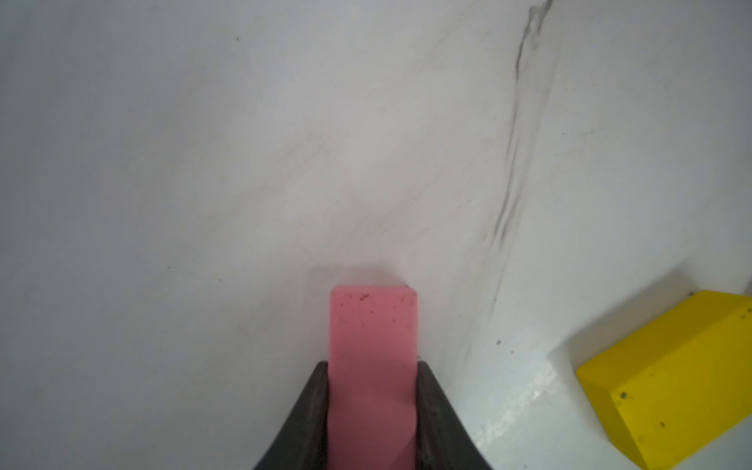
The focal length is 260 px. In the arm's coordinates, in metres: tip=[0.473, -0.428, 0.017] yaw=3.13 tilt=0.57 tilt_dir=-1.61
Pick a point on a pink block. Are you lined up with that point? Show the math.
Pink block: at (372, 420)
Spot straight below the gripper: (373, 378)
Error right in the image ~ -0.001 m
Error up in the image ~ -0.008 m
Image right, in the arm's axes = (cos(yaw), sin(yaw)) = (cos(3.13), sin(3.13)) = (-1.000, 0.012)
Image up, in the arm's axes = (-sin(yaw), cos(yaw)) = (-0.012, -1.000)
Move = error right * image right + error up * image up = -0.001 * (-1.000, 0.012) + (-0.008) * (-0.012, -1.000) = (0.001, 0.008) m
Goal = tip + move = (0.473, -0.428) + (0.001, 0.008) = (0.474, -0.420) m
Length of the move = sqrt(0.001**2 + 0.008**2) = 0.008 m
Lined up (within 0.02 m)? 0.008 < 0.02, so yes
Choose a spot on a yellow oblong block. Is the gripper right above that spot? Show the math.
Yellow oblong block: at (667, 387)
Spot straight below the gripper: (373, 378)
Error right in the image ~ 0.095 m
Error up in the image ~ 0.001 m
Image right, in the arm's axes = (cos(yaw), sin(yaw)) = (cos(3.13), sin(3.13)) = (-1.000, 0.012)
Image up, in the arm's axes = (-sin(yaw), cos(yaw)) = (-0.012, -1.000)
Move = error right * image right + error up * image up = 0.095 * (-1.000, 0.012) + 0.001 * (-0.012, -1.000) = (-0.095, 0.000) m
Goal = tip + move = (0.473, -0.428) + (-0.095, 0.000) = (0.378, -0.428) m
Length of the move = sqrt((-0.095)**2 + 0.000**2) = 0.095 m
Lined up (within 0.02 m)? 0.095 >= 0.02, so no
